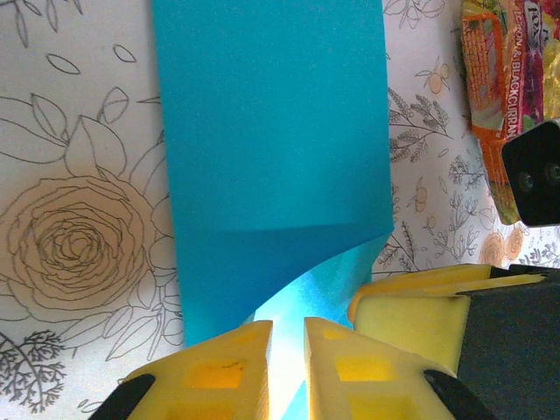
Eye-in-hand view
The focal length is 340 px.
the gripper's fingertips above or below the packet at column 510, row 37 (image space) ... below
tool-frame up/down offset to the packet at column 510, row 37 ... up: 8 centimeters
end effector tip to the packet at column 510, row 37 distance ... 19 centimeters
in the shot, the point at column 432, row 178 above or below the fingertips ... above
